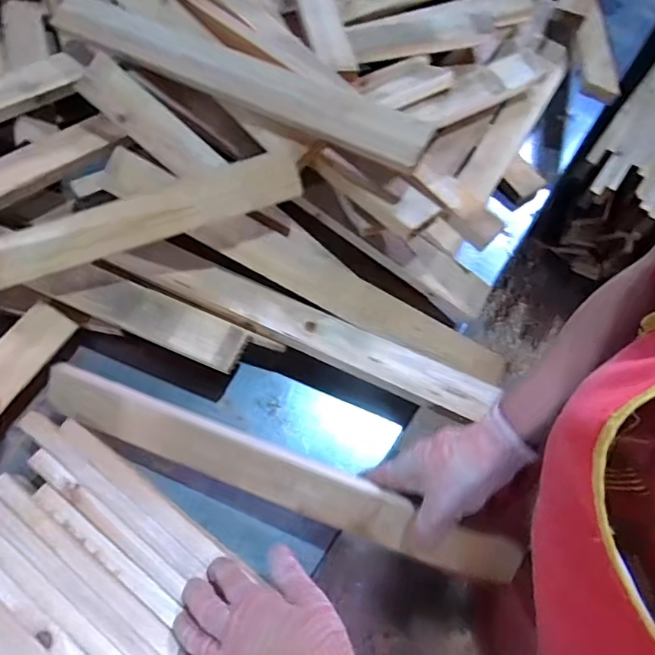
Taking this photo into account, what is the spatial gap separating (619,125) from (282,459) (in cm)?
99.8

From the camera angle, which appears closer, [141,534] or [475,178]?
[141,534]

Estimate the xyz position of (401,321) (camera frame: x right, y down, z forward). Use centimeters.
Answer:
(8.4, -0.7, 58.1)

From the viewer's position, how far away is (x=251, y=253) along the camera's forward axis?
0.574 meters

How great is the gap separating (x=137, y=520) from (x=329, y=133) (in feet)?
1.411

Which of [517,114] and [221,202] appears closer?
[221,202]

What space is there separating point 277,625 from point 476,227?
44.0 cm

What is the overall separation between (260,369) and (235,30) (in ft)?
1.362

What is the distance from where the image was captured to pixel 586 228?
1.271 m

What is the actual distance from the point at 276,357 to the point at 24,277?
283mm

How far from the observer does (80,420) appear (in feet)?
1.797

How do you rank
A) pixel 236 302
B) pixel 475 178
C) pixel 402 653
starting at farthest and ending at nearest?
pixel 402 653, pixel 475 178, pixel 236 302

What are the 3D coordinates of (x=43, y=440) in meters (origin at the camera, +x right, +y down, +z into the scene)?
(-0.290, 0.115, 0.521)

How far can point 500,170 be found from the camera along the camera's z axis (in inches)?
29.60

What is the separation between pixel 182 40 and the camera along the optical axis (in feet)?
1.942

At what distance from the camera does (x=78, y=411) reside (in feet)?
1.787

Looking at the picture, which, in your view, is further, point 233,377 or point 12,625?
point 233,377

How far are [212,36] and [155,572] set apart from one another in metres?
0.587

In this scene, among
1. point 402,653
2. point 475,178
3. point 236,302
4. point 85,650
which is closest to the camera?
point 85,650

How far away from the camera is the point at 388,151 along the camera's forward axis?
507mm

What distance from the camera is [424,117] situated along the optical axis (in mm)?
693

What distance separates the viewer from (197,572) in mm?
487

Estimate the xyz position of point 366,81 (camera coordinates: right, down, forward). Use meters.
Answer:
(0.053, -0.336, 0.698)
